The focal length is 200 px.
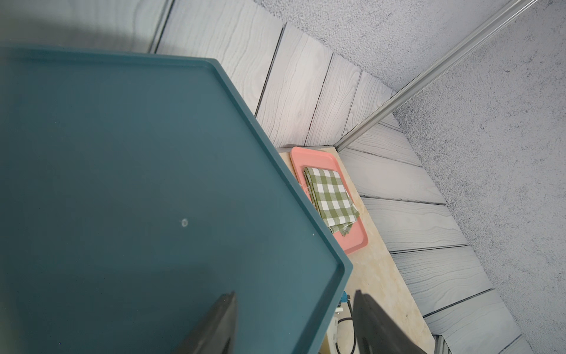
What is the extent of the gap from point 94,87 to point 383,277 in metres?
0.690

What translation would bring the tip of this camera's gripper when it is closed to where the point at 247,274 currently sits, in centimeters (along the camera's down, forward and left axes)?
(-0.5, 1.5, 2.3)

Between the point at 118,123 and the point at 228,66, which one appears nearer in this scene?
the point at 118,123

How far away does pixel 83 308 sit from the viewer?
78mm

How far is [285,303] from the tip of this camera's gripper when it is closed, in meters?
0.021

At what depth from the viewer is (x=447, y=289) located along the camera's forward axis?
25.45 inches

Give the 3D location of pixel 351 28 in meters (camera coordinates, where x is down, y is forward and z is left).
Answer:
(-0.251, 0.335, -0.105)

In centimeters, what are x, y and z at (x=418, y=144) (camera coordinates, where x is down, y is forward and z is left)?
(-12.8, 64.7, -42.1)

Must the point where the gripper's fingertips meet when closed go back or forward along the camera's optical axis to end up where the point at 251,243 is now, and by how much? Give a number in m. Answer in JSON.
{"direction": "forward", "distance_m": 0.026}

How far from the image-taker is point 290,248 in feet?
0.436

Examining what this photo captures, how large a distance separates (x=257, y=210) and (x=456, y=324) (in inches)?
34.11

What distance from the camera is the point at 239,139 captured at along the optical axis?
16.4 cm

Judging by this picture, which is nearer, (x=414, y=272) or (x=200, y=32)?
(x=200, y=32)

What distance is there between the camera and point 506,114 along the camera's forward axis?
510 mm

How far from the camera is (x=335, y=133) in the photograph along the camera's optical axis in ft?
2.236

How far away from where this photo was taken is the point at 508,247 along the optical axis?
54.4cm

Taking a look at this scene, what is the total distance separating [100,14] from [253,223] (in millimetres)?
220

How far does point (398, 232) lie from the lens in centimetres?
70.3

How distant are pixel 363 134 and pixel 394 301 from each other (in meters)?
0.510

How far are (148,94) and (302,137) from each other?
47.0 centimetres

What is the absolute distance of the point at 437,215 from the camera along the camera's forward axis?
2.076 ft

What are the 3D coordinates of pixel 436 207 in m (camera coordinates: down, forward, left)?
(0.061, 0.630, -0.467)

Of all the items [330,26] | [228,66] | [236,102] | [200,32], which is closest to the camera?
[236,102]

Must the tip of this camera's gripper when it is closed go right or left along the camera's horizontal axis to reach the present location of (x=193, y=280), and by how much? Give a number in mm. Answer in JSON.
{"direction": "left", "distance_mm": 47}

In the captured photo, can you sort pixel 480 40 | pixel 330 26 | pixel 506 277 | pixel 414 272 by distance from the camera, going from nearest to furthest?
1. pixel 330 26
2. pixel 480 40
3. pixel 506 277
4. pixel 414 272

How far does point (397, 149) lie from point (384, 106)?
0.456ft

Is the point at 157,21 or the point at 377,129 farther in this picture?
the point at 377,129
